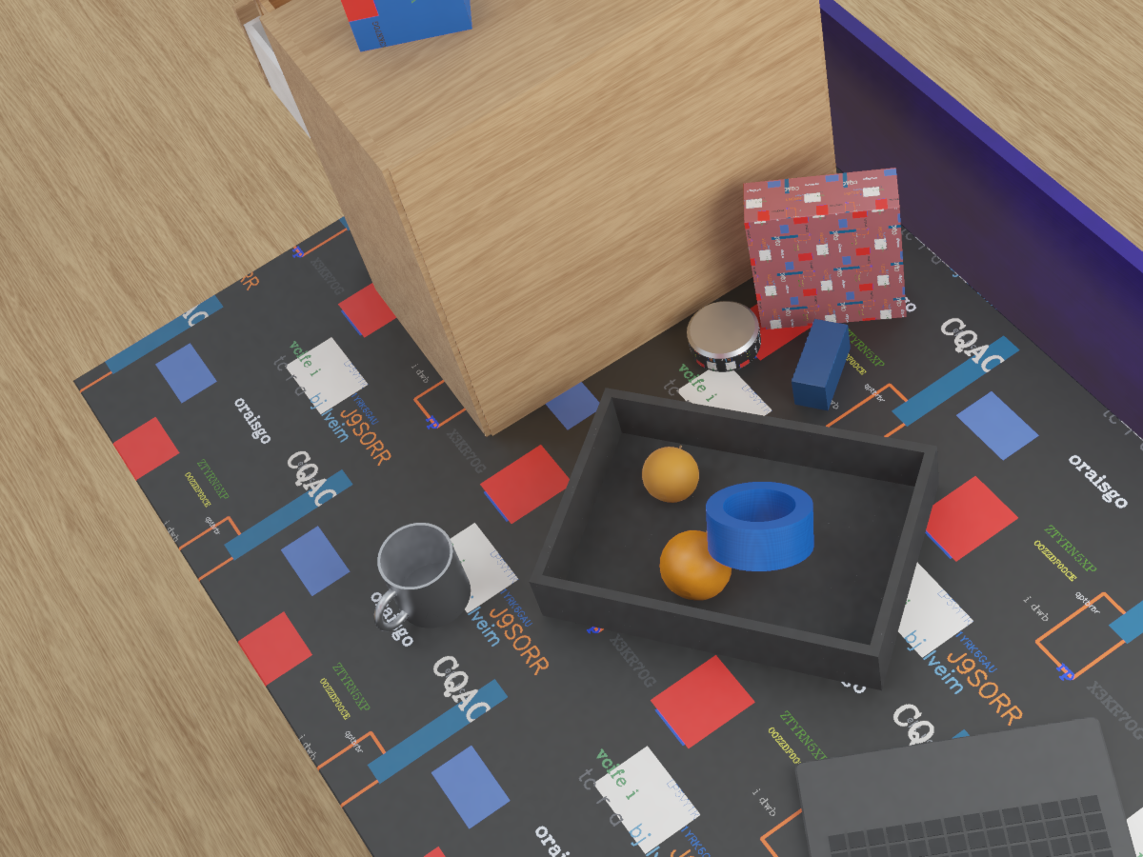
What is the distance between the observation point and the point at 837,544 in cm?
203.7

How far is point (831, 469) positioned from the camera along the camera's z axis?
6.855ft

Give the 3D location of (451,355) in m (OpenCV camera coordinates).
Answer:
(-0.136, -0.082, 2.103)

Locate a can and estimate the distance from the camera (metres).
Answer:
(724, 336), 2.185 metres

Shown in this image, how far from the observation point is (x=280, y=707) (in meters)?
2.053

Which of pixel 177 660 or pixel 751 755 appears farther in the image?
pixel 177 660

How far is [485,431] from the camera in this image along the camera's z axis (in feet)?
7.225

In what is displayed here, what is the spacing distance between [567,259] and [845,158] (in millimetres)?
595

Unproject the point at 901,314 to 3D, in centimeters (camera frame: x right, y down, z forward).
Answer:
(38.7, -13.4, 219.2)

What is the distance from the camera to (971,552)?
6.576 ft

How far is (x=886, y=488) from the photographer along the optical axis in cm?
206.5

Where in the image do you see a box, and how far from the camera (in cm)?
[826, 248], 209.7 cm

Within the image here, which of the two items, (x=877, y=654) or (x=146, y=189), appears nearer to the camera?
(x=877, y=654)

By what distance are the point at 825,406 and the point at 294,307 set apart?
2.299 ft

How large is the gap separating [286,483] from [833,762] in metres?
0.745

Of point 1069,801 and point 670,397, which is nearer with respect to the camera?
point 1069,801

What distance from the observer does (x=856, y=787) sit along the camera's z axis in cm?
186.5

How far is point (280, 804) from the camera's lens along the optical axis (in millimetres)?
2670

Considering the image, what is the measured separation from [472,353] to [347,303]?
0.339 m
